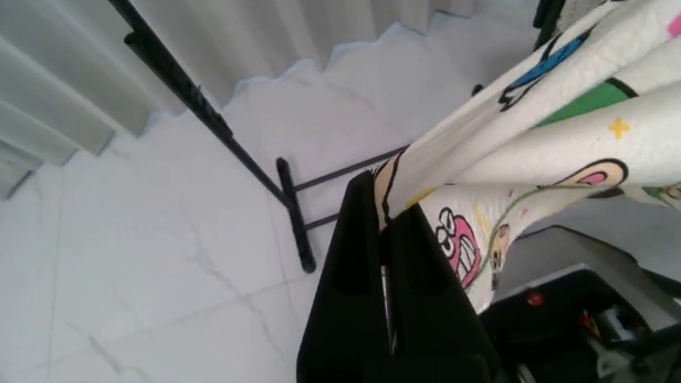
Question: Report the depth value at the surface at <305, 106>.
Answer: 1327 mm

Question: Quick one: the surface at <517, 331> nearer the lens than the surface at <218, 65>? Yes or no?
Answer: yes

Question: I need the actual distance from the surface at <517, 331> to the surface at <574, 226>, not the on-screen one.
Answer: 432 mm

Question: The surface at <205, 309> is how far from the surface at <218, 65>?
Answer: 839 mm

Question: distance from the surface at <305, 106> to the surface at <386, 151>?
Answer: 359 mm

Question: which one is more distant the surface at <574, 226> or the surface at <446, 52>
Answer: the surface at <446, 52>

